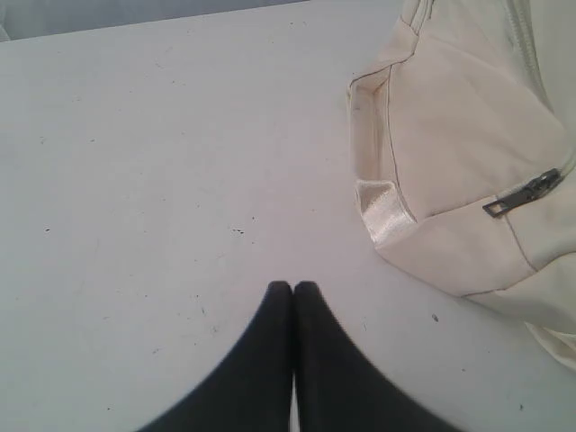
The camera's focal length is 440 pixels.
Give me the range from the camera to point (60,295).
11.9 inches.
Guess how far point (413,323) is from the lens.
10.3 inches.
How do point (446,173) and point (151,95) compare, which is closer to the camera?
Point (446,173).
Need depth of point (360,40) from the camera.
21.5 inches.
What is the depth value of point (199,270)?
12.0 inches.
